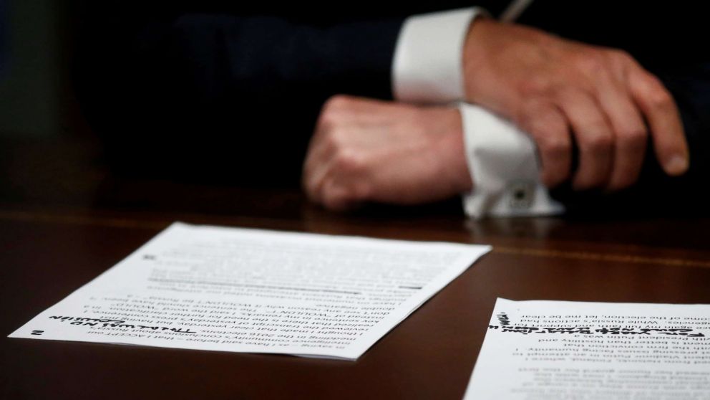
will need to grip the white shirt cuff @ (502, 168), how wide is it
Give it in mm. 66
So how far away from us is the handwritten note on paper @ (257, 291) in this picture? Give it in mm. 799
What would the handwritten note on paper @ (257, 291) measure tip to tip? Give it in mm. 296
